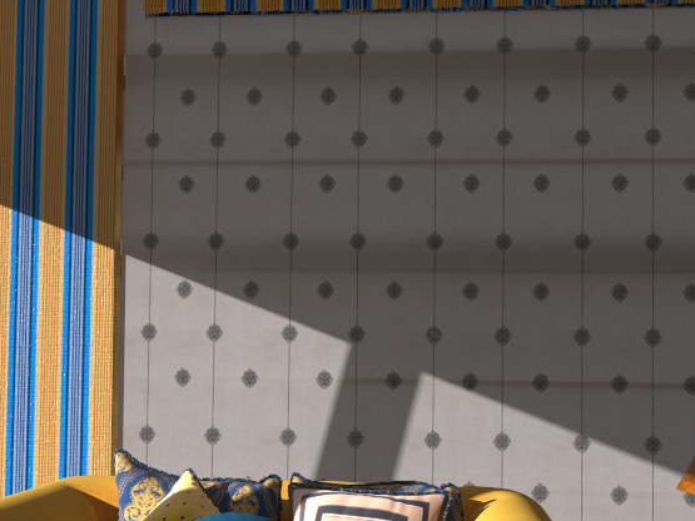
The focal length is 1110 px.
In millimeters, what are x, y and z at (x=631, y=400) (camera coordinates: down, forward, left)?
(624, 4993, -1265)

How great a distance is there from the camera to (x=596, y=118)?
16.8ft

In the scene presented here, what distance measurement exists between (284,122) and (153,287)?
984 millimetres

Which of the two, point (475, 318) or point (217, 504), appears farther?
point (475, 318)

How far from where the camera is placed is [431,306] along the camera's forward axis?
508cm

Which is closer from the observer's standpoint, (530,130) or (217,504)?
(217,504)

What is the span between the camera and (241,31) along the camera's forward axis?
525 cm

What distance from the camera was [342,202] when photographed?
5145 millimetres

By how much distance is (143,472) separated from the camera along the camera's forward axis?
3568mm

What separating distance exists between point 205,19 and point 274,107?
0.54 m

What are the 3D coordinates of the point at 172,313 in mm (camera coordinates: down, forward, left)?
(248, 5141, 818)

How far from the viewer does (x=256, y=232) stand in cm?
516

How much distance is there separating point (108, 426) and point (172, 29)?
74.4 inches

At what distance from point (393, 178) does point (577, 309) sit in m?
1.02

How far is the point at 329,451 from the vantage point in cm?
504

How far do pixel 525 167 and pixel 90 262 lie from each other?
2051 mm

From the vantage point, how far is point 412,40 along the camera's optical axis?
5.20 metres

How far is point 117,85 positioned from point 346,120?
1094mm

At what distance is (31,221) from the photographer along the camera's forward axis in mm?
5186

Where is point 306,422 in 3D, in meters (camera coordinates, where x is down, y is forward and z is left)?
(0.74, 5.06, 0.19)
